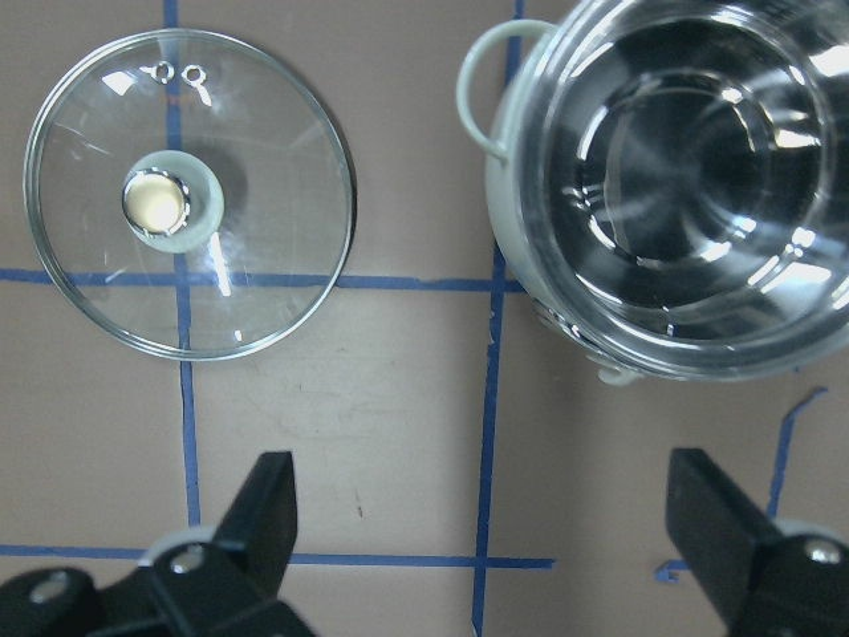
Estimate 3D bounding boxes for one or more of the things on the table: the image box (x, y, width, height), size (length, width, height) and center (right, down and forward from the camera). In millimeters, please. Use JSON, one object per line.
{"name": "glass pot lid", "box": [24, 29, 332, 331], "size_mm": [233, 230, 71], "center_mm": [-173, -78, 424]}

